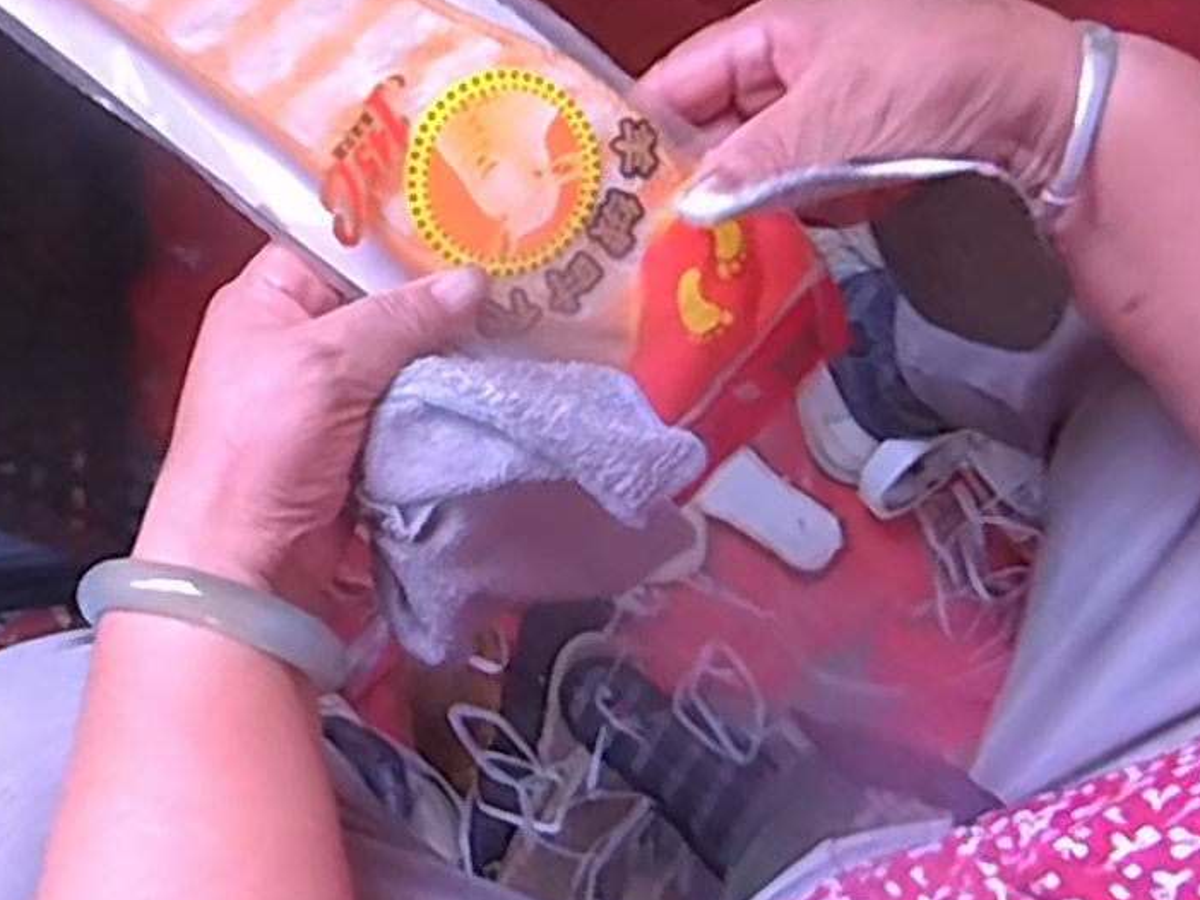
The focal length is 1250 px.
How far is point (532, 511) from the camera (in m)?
0.32
